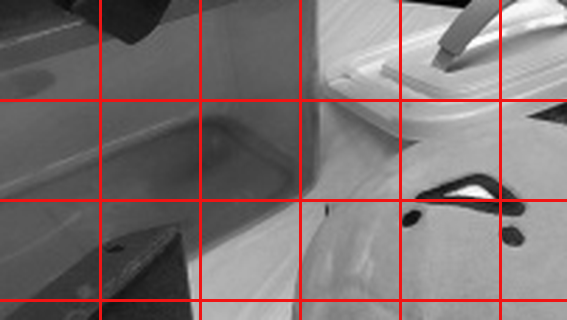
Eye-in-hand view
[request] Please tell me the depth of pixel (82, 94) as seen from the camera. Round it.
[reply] Around 0.25 metres.
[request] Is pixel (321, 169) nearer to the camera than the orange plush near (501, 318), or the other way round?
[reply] The orange plush near (501, 318).
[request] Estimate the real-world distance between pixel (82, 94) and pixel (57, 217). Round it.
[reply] Around 0.05 metres.
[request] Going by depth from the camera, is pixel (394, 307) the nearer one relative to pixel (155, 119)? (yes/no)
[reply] Yes.
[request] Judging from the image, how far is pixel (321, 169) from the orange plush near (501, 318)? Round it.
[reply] Around 0.24 metres.
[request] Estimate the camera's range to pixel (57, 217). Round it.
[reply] Around 0.27 metres.
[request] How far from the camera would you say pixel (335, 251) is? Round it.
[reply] Around 0.17 metres.
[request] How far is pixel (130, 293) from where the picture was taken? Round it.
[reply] Around 0.08 metres.
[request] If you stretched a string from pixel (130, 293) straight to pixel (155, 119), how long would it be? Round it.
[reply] Around 0.20 metres.
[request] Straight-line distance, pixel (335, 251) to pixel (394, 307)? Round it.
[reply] Around 0.03 metres.
